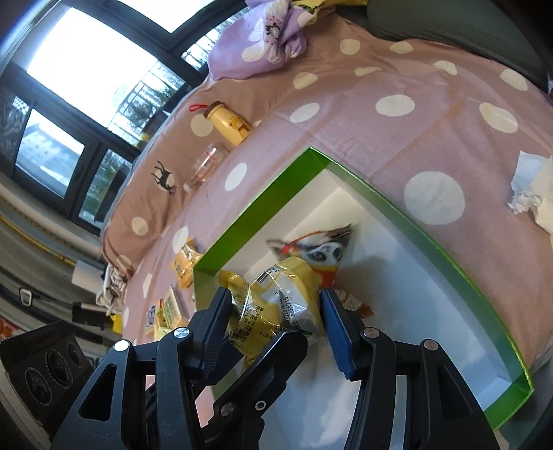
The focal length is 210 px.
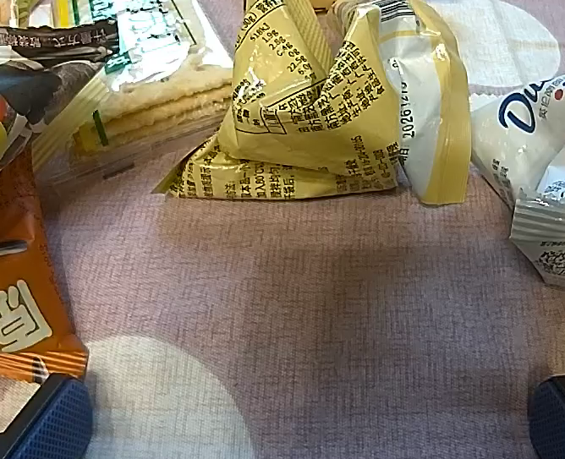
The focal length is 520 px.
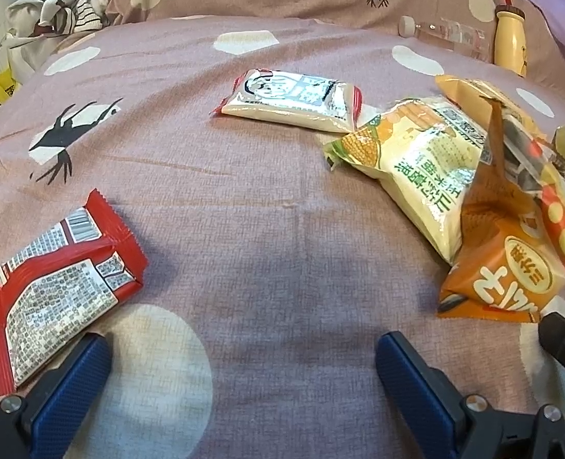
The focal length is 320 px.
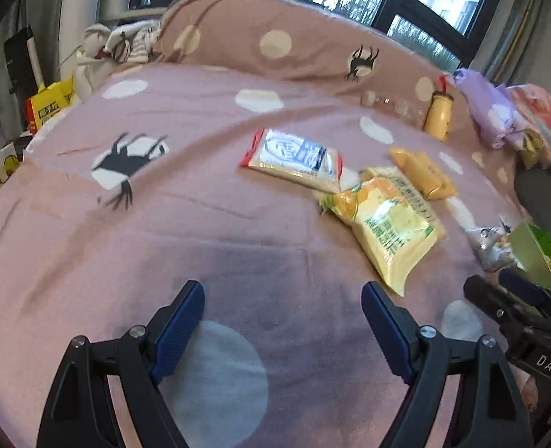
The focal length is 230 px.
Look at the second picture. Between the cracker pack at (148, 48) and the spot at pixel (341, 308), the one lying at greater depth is the cracker pack at (148, 48).
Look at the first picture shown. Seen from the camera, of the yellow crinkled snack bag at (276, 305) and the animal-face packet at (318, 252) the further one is the animal-face packet.
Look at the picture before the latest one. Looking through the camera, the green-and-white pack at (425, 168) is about one hundred forty millimetres away.
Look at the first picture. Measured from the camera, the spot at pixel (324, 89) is three hundred ninety-one millimetres away.
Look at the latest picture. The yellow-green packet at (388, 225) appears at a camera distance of one hundred sixty millimetres.
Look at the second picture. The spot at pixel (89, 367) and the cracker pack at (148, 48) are one hundred millimetres apart.
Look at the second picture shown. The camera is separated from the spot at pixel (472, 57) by one hundred seventy-seven millimetres.
